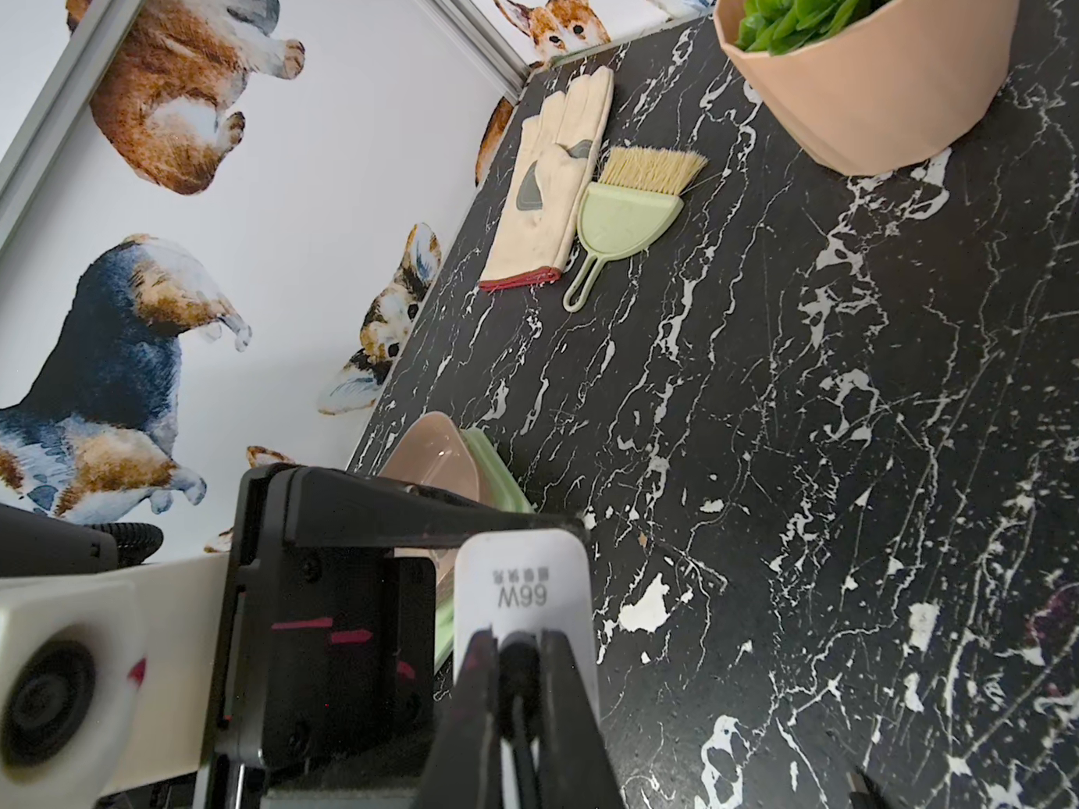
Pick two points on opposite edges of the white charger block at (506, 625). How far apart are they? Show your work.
Real size ~ 2.6 cm
Edges: (454, 628), (592, 622)
Apparent size = sqrt((592 - 454)**2 + (628 - 622)**2) = 138 px
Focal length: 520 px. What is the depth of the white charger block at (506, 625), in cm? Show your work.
Distance = focal length * real size / apparent size = 520 * 2.6 / 138 = 9.8 cm
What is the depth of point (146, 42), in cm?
55.1
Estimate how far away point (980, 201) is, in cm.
28.8
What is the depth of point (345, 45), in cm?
66.2
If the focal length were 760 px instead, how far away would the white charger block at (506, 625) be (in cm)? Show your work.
Distance = focal length * real size / apparent size = 760 * 2.6 / 138 = 14.3 cm
